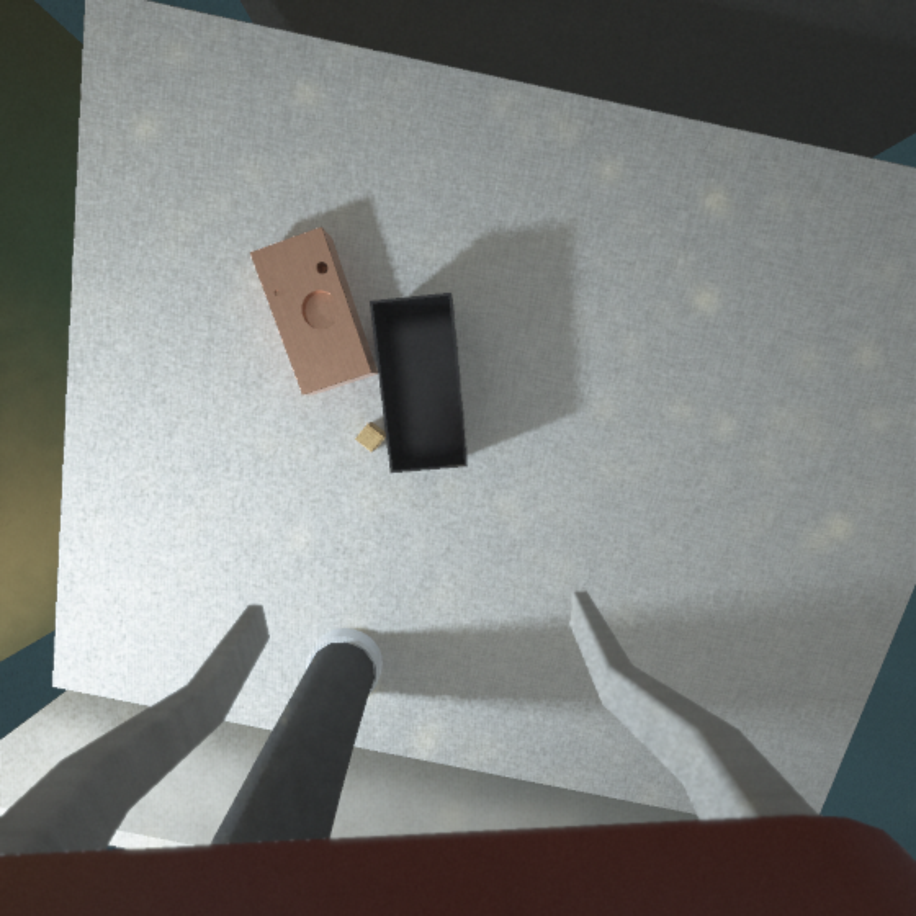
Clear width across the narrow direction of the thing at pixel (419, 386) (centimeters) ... 7.1
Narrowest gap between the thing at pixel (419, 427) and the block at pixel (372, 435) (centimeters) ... 1.2
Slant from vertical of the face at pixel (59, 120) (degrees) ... 0
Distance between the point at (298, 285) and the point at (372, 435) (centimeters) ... 16.7
